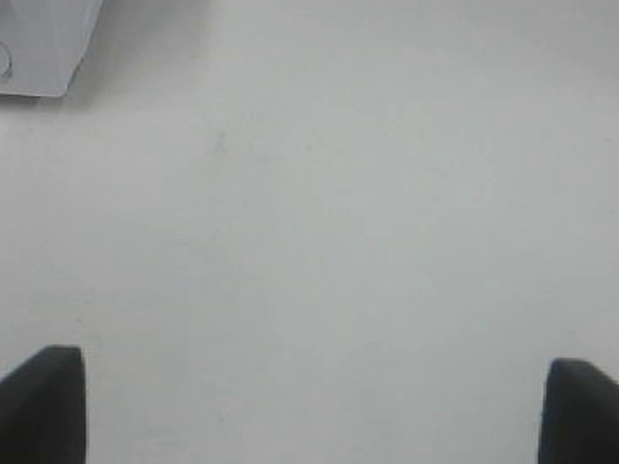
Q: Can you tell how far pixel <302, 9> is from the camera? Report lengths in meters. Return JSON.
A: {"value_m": 0.621}
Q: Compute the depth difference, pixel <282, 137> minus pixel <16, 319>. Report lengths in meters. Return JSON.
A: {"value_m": 0.101}
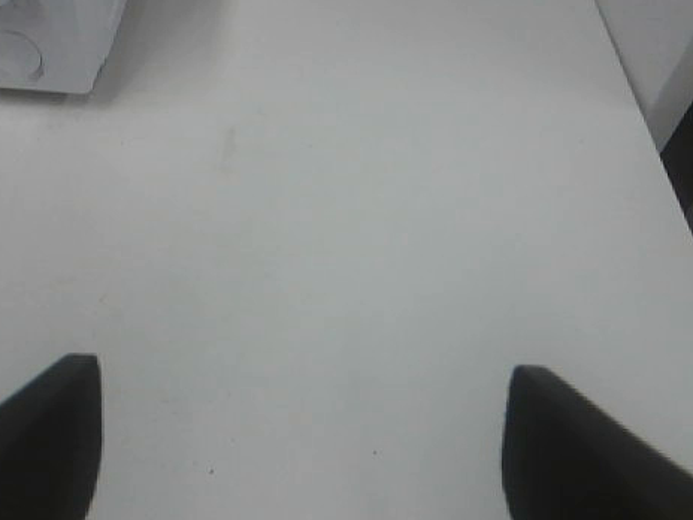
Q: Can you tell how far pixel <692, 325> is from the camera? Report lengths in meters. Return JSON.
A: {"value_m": 0.450}
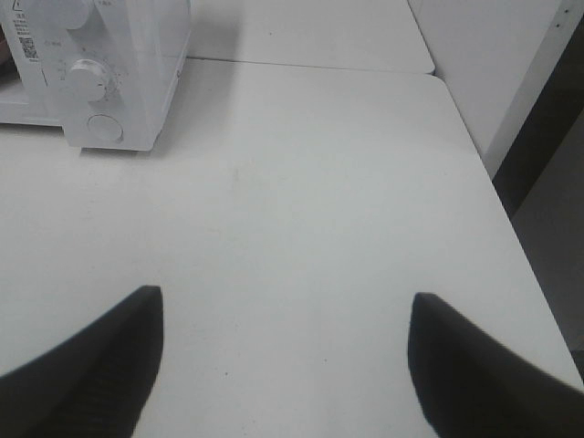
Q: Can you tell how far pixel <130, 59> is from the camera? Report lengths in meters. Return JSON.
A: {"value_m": 0.439}
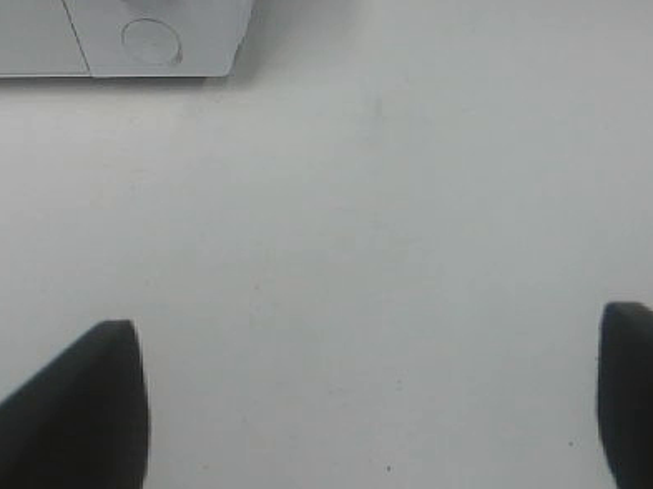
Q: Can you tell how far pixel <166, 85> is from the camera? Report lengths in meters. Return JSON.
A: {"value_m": 0.543}
